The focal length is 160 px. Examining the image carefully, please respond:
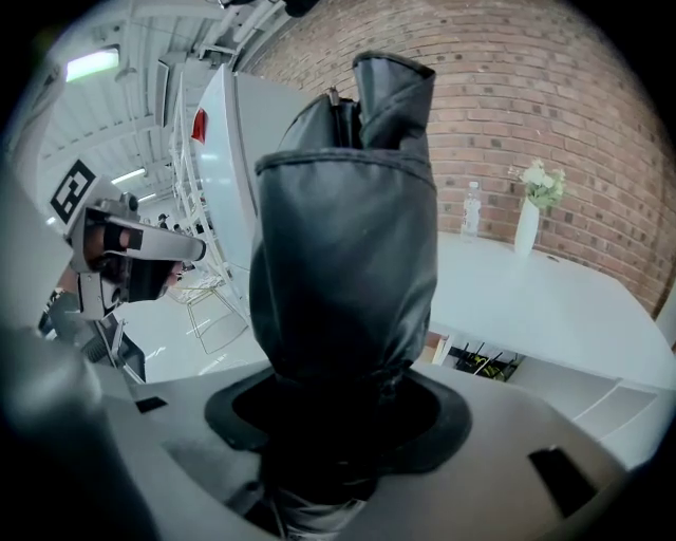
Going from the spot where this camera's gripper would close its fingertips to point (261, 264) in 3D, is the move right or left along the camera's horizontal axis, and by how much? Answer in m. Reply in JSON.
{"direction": "left", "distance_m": 0.026}

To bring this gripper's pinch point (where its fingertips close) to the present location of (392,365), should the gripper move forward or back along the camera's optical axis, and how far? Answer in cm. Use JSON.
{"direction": "back", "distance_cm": 3.6}

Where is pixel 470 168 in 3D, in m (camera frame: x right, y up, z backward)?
(0.534, 0.430, -0.460)

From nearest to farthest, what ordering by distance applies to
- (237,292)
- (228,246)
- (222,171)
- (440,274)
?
(440,274) < (222,171) < (228,246) < (237,292)

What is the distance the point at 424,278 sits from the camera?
0.230ft

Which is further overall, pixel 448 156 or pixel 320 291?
pixel 448 156

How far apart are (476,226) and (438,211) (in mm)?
208

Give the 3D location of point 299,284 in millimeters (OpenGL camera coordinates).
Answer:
(-15, -4, -61)

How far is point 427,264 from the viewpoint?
0.229 ft

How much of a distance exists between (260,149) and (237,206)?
22.6cm

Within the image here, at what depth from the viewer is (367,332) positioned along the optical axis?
0.066 meters

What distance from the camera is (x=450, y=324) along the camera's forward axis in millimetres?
227

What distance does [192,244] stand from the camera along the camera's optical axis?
0.128 metres

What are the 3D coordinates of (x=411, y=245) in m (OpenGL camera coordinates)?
(0.031, 0.013, -0.064)

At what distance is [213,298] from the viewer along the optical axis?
1.636 meters

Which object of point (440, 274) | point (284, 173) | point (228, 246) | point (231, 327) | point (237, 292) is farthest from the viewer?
point (231, 327)

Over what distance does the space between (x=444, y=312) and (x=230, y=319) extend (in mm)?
1689

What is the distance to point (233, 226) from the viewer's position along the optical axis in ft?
1.881

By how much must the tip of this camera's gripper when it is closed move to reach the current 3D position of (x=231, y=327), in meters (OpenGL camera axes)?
(-0.962, -0.422, -1.166)

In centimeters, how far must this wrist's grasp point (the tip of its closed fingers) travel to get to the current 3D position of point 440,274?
37.7

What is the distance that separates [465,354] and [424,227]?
1075mm

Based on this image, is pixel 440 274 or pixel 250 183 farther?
pixel 250 183

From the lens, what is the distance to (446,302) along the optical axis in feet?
0.903

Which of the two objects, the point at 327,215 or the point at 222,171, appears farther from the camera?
the point at 222,171

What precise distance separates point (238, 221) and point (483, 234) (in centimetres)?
100.5

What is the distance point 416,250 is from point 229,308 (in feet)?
6.192

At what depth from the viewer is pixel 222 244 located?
77.9 cm
